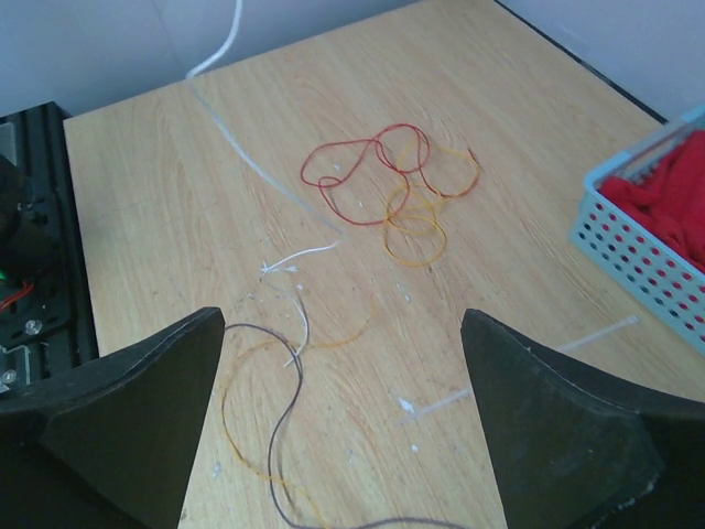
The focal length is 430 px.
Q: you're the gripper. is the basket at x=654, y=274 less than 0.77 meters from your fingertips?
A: Yes
